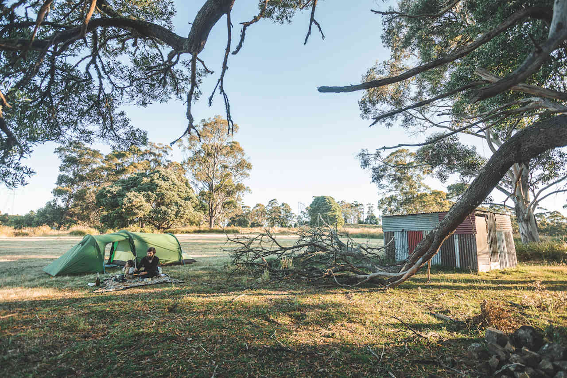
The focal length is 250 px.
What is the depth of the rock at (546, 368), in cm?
238.7
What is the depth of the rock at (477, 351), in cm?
301.7
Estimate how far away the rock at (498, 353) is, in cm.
279.7
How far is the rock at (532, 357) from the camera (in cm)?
252.7
